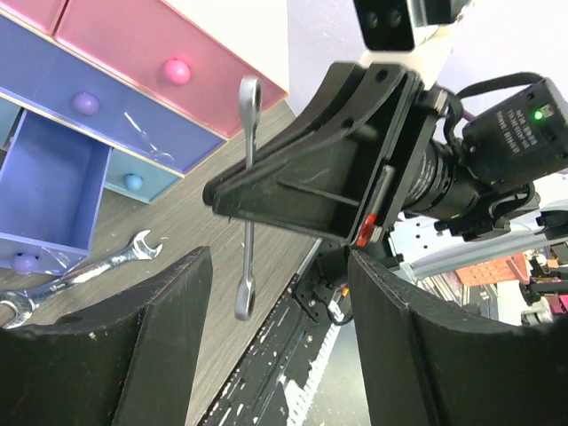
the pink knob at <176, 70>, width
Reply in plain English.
About 0.8 inches.
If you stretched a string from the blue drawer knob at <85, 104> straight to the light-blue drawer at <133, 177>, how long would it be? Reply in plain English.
4.2 inches
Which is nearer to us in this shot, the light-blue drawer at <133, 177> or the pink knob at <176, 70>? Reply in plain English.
The pink knob is the nearer one.
